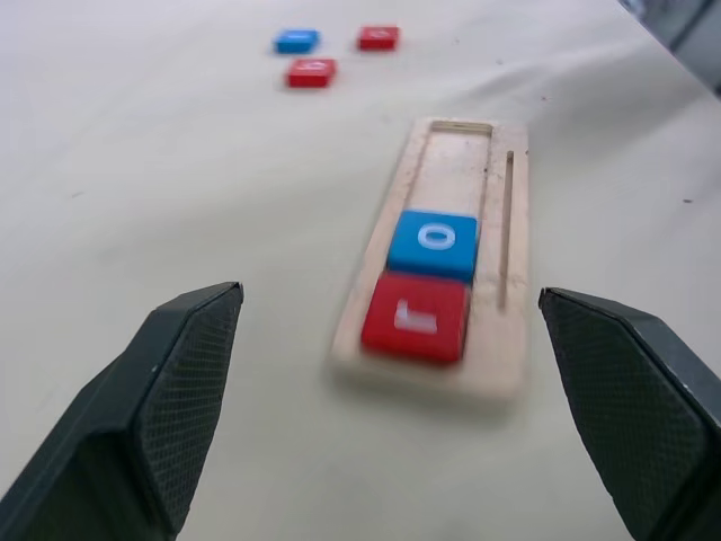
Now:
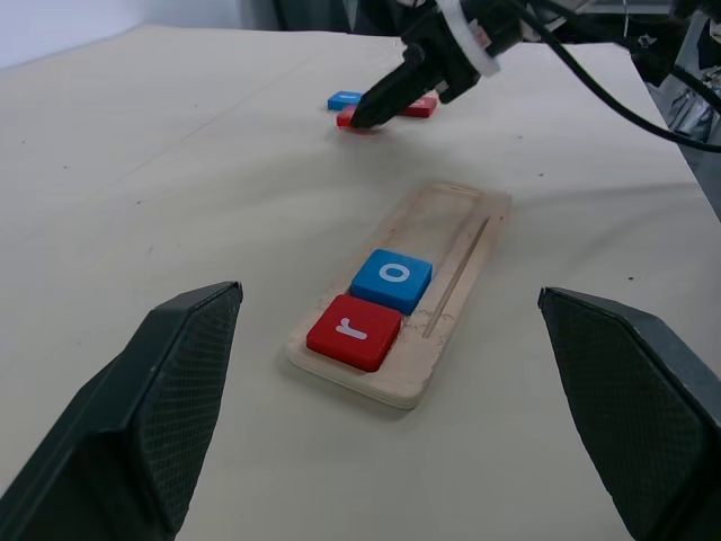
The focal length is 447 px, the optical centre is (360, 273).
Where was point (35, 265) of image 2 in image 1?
out of view
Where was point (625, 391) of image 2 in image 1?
on the gripper
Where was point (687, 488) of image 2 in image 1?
on the gripper
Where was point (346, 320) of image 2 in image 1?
moved
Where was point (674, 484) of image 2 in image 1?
on the gripper
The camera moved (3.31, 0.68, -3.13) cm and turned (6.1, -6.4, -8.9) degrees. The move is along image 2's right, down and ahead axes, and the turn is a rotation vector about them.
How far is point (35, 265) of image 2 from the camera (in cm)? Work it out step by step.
Match in image 1: out of view, so can't triangulate
Depth by eye ≈ 26.9 cm
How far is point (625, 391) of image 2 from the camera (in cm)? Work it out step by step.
Match in image 1: it moves with the camera, so can't triangulate
Depth by eye ≈ 7.1 cm
